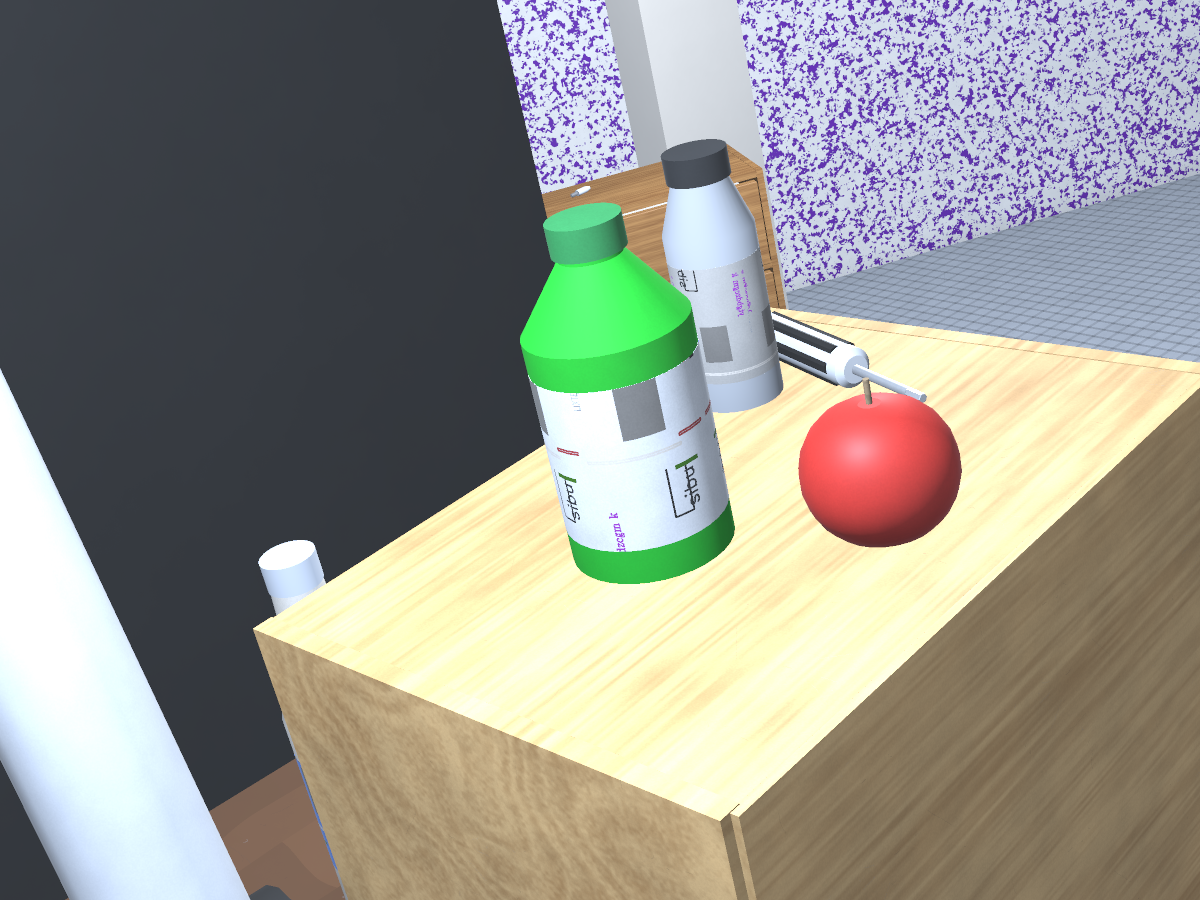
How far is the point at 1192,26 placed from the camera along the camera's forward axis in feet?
11.839

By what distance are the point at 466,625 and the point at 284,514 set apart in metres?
0.646

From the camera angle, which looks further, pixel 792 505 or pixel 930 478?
pixel 792 505

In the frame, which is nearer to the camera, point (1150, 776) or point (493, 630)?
point (493, 630)

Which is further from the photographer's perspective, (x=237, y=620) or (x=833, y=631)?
(x=237, y=620)

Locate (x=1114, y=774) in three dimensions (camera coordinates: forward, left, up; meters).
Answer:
(0.694, -0.218, -0.138)

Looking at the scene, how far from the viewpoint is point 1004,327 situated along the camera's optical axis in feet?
10.538

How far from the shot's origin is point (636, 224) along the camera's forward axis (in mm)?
2185

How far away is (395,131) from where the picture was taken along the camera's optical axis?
1249 mm

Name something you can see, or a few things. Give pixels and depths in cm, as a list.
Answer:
- screwdriver (829, 356): 75.9 cm

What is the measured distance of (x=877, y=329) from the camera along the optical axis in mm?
818

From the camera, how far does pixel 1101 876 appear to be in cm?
70.1

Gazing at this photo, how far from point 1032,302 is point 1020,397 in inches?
105.42

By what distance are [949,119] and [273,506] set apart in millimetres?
2632

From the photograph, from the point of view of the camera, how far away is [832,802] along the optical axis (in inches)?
21.27

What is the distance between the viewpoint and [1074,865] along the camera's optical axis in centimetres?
68.0

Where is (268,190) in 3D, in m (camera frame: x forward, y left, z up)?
(1.192, 0.242, 0.189)

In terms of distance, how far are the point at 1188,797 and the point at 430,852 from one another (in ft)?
1.163
